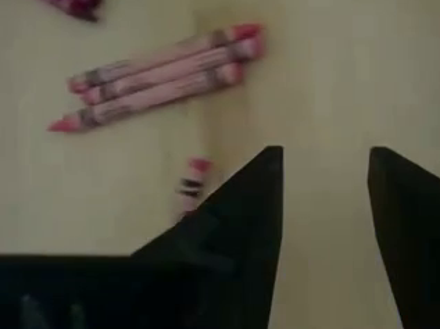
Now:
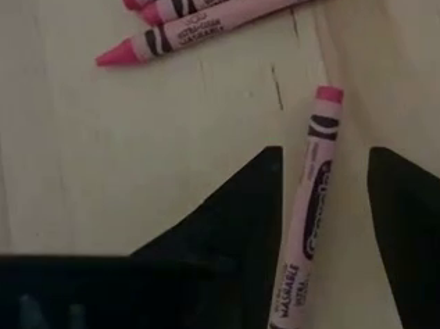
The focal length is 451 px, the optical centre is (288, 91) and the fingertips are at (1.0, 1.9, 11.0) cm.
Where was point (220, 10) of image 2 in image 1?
[132, 98]
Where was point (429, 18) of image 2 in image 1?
[279, 113]
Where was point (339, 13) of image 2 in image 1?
[215, 105]
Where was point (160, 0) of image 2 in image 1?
[93, 88]
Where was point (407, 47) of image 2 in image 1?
[260, 133]
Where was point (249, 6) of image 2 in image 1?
[151, 96]
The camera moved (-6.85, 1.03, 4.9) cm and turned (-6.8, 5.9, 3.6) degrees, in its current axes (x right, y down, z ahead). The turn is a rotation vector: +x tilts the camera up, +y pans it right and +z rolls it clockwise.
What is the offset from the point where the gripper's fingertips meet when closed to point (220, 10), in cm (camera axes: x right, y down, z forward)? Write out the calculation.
Same point in image 1: (132, 98)
Lens distortion: small
Without the rotation = (132, 98) rotated by (6.8, -5.9, -3.6) degrees = (76, 55)
Disparity in x = 76 − 220 = -144 px
Pixels from centre = 76 − 288 = -212 px
Depth = (focal length × move right − pixels from centre × move ahead) / disparity = (451 × (-6.85) − (-212) × 4.9) / (-144) = (-3089.35 − (-1038.8)) / (-144) = -2050.55 / (-144) = 14.2 cm
Right of the camera = (x − centre x) × depth / focal length = (220 − 288) × 14.2 / 451 = -2.1 cm
Down from the camera = (y − centre y) × depth / focal length = (10 − 91) × 14.2 / 451 = -2.6 cm
From the fingertips = (right, down, depth) − fingertips = (-2.1, -2.6, 14.2) − (1.0, 1.9, 11.0) = (-3.1, -4.5, 3.2) cm
Would closing now pinch that exact spot? no
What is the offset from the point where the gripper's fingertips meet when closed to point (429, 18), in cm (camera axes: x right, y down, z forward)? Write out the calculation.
Same point in image 1: (279, 113)
Lens distortion: small
Without the rotation = (279, 113) rotated by (6.8, -5.9, -3.6) degrees = (232, 61)
Disparity in x = 232 − 429 = -197 px
Pixels from centre = 232 − 288 = -56 px
Depth = (focal length × move right − pixels from centre × move ahead) / disparity = (451 × (-6.85) − (-56) × 4.9) / (-197) = (-3089.35 − (-274.4)) / (-197) = -2814.95 / (-197) = 14.3 cm
Right of the camera = (x − centre x) × depth / focal length = (429 − 288) × 14.3 / 451 = 4.5 cm
Down from the camera = (y − centre y) × depth / focal length = (18 − 91) × 14.3 / 451 = -2.3 cm
From the fingertips = (right, down, depth) − fingertips = (4.5, -2.3, 14.3) − (1.0, 1.9, 11.0) = (3.5, -4.2, 3.3) cm
Would closing now pinch that exact spot? no
